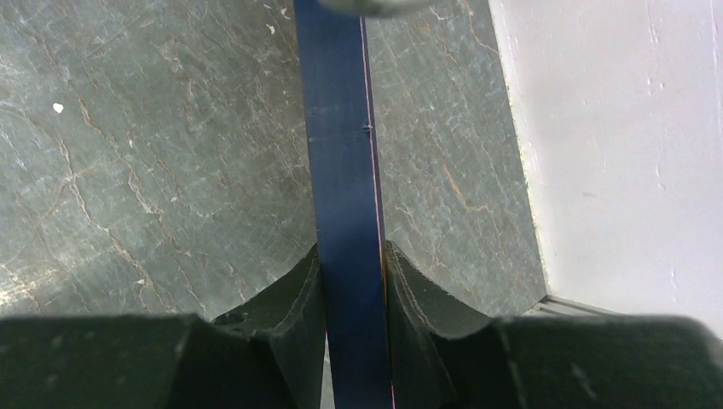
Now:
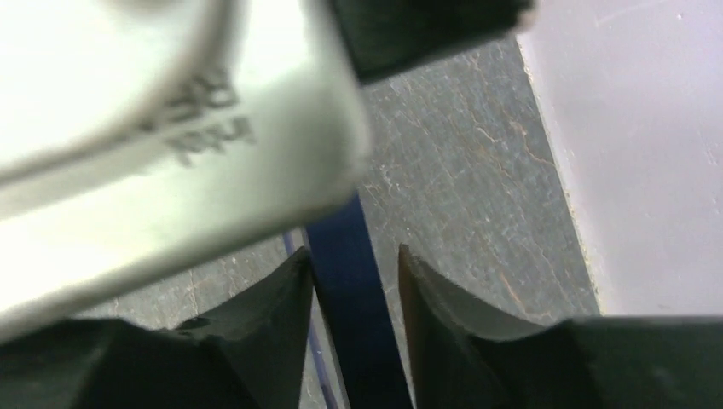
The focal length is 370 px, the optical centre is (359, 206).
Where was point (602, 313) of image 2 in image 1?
[532, 210]
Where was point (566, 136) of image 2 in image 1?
[511, 21]
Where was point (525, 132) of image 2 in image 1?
[472, 12]
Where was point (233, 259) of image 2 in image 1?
[129, 141]
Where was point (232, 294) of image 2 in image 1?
[135, 189]
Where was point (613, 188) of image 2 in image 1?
[554, 77]
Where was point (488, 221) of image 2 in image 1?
[432, 108]
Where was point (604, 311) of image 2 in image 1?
[533, 205]
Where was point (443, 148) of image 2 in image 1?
[386, 20]
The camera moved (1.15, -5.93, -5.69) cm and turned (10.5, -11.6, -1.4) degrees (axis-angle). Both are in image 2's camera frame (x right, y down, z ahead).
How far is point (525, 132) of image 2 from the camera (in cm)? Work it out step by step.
In image 1: (472, 12)
Lens distortion: small
Corrected for the turn = (472, 12) rotated by (-10.5, 11.6, 1.4) degrees = (552, 83)
Parallax in y = 83 - 132 = -49 px
Pixels from centre = 83 - 206 = -123 px
Depth = (focal length × move down - pixels from centre × move ahead) / parallax = (370 × (-5.93) - (-123) × (-5.69)) / (-49) = (-2194.1 - 699.87) / (-49) = -2893.97 / (-49) = 59.1 cm
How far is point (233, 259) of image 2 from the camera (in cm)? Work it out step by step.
In image 1: (129, 141)
Lens distortion: small
Corrected for the turn = (129, 141) rotated by (-10.5, 11.6, 1.4) degrees = (226, 208)
Parallax in y = 208 - 259 = -51 px
Pixels from centre = 208 - 206 = 2 px
Depth = (focal length × move down - pixels from centre × move ahead) / parallax = (370 × (-5.93) - 2 × (-5.69)) / (-51) = (-2194.1 - (-11.38)) / (-51) = -2182.72 / (-51) = 42.8 cm
